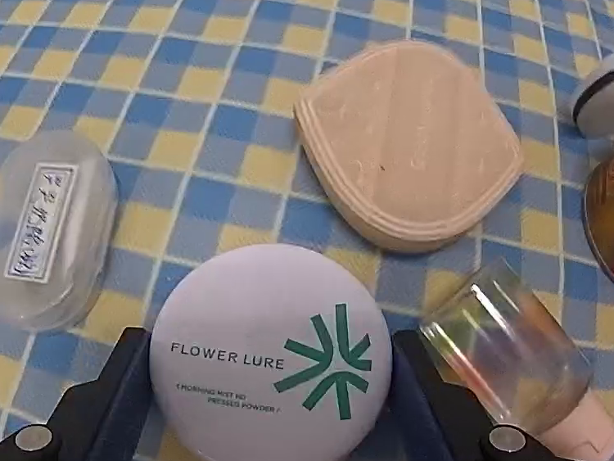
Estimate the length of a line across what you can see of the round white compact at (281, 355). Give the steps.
Actual span ≈ 5.5 cm
Opposite edges: (164, 414), (378, 307)
Span in pixels = sqrt((378 - 164)^2 + (414 - 307)^2) = 239 px
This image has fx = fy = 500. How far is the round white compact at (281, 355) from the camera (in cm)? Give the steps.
Distance = focal length * actual span / span in pixels = 500 * 5.5 / 239 = 11.5 cm
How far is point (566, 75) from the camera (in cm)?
16.8
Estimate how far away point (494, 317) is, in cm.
12.1
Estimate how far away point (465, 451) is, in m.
0.07
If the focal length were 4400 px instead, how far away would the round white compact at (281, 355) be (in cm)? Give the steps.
Distance = focal length * actual span / span in pixels = 4400 * 5.5 / 239 = 101.3 cm
